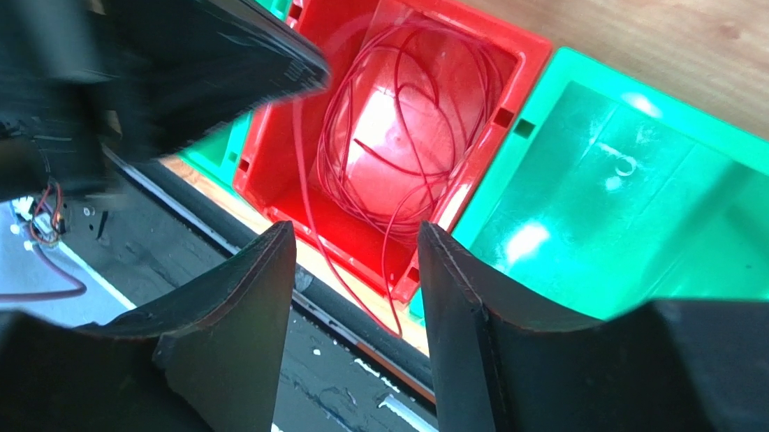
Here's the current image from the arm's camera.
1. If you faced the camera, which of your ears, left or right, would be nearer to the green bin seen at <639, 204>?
left
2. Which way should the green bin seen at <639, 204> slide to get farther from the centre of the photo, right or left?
right
